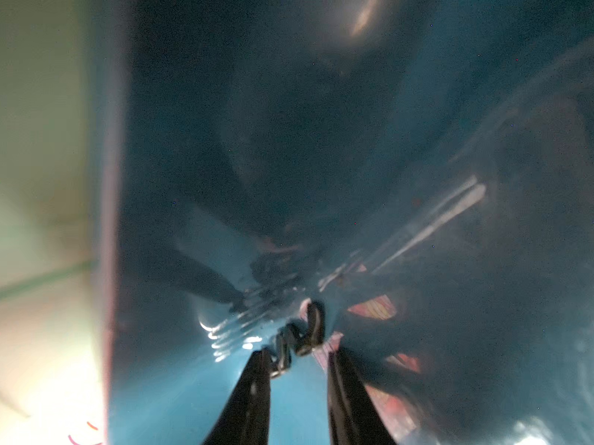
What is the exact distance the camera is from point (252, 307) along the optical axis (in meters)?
0.112

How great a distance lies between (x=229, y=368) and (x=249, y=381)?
7.1 cm

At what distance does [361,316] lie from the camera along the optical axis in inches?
3.57

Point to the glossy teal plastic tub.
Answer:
(190, 385)

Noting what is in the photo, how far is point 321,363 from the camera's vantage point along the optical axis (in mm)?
102

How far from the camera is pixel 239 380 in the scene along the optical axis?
7.6cm

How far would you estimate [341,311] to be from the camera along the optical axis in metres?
0.095

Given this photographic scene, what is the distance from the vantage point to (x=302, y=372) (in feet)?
0.357

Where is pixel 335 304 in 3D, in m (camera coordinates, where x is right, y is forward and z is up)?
(0.015, 0.096, -0.030)

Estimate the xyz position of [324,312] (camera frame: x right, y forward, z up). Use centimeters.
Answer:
(1.1, 10.0, -3.4)

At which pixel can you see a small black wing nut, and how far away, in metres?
[295,332], 0.108 metres

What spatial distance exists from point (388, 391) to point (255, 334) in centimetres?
6.0

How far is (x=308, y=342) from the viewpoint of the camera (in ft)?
0.343

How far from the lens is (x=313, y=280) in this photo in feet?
0.329
